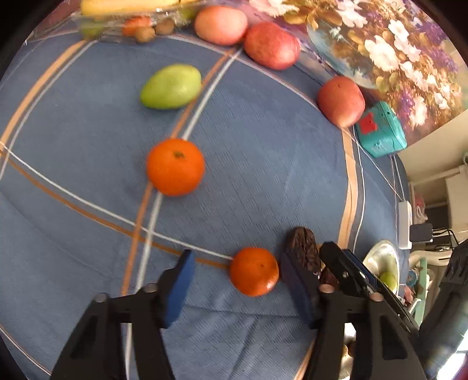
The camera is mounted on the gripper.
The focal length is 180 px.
Could you tell me the width of the small glossy orange mandarin at (254, 271)? Give it in centimetres. Return JSON. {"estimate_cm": 3.6}
Straight-line distance, the blue woven tablecloth at (249, 175) to the small glossy orange mandarin at (254, 271)? Give it in centimetres. Return JSON. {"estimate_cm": 7.9}
Which object lies further away from the lens, the smooth green mango-shaped fruit at (171, 87) or the blue woven tablecloth at (249, 175)? Return JSON. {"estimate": "blue woven tablecloth"}
Find the distance between the small glossy orange mandarin at (254, 271) and the camera. Give it in centimetres. Return JSON. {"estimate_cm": 11.6}
